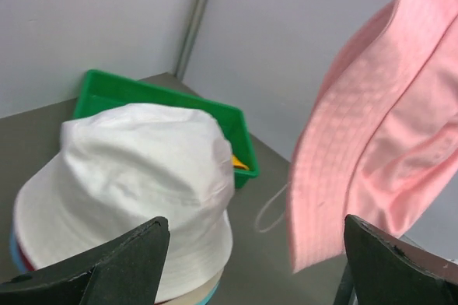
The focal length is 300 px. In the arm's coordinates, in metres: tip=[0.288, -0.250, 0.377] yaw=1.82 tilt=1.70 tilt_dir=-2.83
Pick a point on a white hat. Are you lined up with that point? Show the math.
White hat: pixel (132, 176)
Where the gripper would land, going straight down: below the picture
Error right in the picture ≈ -0.076 m
Error up in the picture ≈ 0.094 m
Picture right, in the arm's axes = (cos(yaw), sin(yaw)) = (cos(1.82), sin(1.82)) = (-0.247, 0.969)
Picture up, in the arm's axes = (-sin(yaw), cos(yaw)) = (-0.969, -0.247)
Move = error right × picture right + error up × picture up = -0.076 × (-0.247, 0.969) + 0.094 × (-0.969, -0.247) = (-0.072, -0.097) m
New position = tip + move = (0.288, -0.250) + (-0.072, -0.097) = (0.216, -0.347) m
Distance to move = √((-0.072)² + (-0.097)²) = 0.121 m
Lined up (within 0.02 m)? 0.121 ≥ 0.02, so no
